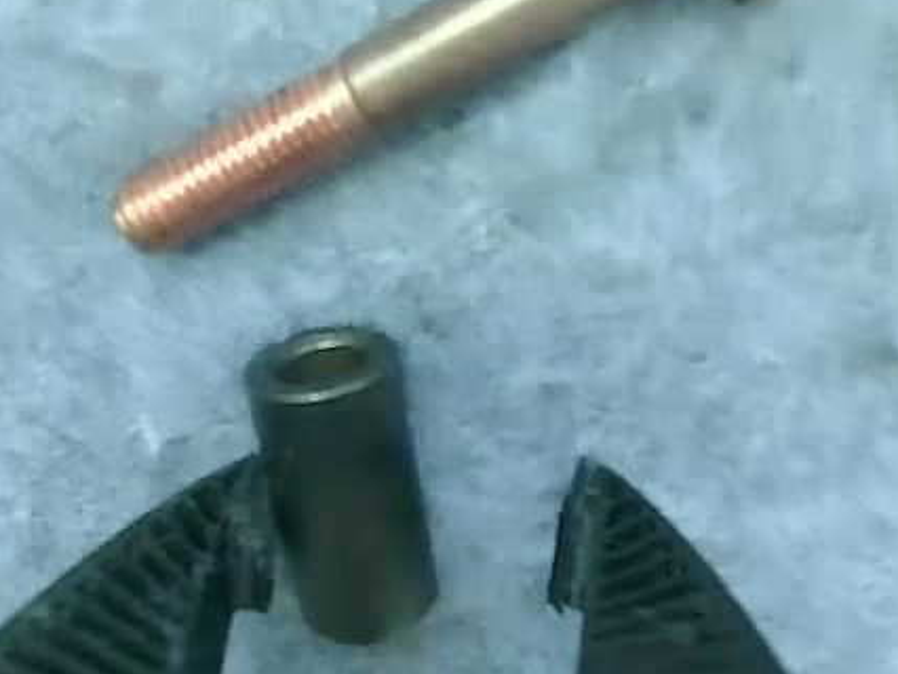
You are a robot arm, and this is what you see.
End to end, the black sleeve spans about 4 cm.
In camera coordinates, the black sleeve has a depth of 10 cm.
